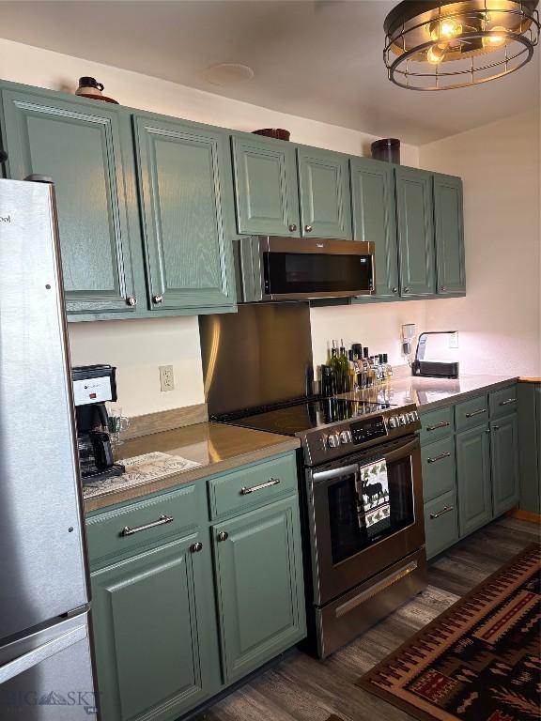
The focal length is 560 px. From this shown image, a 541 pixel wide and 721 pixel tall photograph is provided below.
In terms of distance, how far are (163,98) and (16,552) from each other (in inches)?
84.1

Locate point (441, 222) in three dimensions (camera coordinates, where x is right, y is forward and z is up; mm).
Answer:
(1134, 3674, 910)

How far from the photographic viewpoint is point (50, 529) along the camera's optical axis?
1357 millimetres

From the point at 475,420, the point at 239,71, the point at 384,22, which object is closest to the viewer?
the point at 384,22

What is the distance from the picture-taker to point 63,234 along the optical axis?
76.2 inches

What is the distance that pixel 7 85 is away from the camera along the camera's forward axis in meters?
1.81

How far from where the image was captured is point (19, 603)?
1.32m

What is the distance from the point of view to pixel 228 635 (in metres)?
2.02

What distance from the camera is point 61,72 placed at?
7.45 ft

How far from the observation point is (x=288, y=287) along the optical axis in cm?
257

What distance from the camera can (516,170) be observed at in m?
3.60

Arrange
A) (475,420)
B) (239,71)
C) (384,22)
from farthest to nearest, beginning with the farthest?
1. (475,420)
2. (239,71)
3. (384,22)

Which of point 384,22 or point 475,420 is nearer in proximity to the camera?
point 384,22

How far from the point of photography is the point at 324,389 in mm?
3262

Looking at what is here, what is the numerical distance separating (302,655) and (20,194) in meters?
2.06

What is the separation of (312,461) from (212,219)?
1102mm

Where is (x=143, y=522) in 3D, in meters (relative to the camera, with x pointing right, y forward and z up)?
(-0.41, 1.77, -0.52)

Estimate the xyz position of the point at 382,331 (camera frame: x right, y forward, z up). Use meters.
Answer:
(0.77, 3.81, 0.20)

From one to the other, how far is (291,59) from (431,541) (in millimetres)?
2444

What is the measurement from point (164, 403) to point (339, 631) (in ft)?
4.10

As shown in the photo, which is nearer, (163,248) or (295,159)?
(163,248)

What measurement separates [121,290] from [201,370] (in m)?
0.74

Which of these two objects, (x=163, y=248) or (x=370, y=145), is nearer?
(x=163, y=248)
